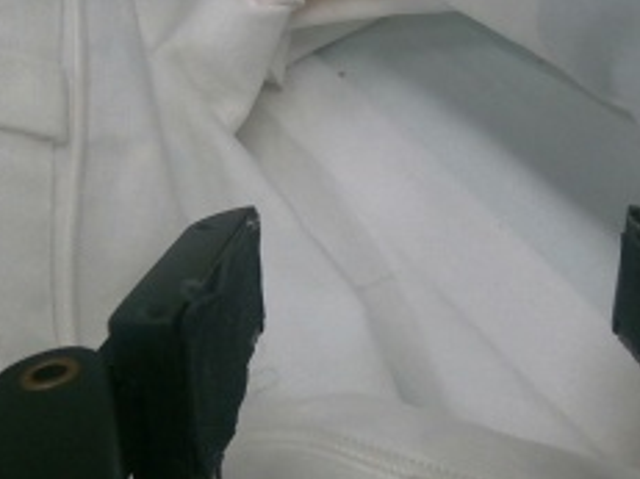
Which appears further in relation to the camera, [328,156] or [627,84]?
[328,156]

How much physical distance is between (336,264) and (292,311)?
0.125 ft

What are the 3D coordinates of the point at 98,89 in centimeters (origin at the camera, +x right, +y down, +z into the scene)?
(-6.6, -4.6, 18.9)

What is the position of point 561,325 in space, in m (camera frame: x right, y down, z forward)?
(0.080, 0.029, 0.193)

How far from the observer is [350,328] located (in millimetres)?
189

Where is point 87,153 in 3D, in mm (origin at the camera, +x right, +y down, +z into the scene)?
(-66, -25, 182)

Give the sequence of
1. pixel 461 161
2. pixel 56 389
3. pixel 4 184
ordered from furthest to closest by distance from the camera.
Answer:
pixel 461 161 > pixel 4 184 > pixel 56 389

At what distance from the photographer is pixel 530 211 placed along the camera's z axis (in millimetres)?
216

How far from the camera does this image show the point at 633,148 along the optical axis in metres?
0.214

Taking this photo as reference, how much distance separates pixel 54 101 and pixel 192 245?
112mm

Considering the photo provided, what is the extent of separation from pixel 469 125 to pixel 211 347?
189 millimetres

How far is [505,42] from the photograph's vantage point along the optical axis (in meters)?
0.256

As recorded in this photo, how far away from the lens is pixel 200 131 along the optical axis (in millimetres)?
212

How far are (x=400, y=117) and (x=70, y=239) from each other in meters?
0.139

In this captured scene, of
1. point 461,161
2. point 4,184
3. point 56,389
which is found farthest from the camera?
point 461,161

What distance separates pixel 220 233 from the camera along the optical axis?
0.094 m

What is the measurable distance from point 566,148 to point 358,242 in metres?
0.089

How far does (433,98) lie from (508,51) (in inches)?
1.59

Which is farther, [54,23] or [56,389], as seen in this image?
[54,23]

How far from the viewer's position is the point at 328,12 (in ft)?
0.811

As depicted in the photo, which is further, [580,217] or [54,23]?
[580,217]

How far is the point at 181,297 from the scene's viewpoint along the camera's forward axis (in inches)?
2.96

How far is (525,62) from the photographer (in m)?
0.248
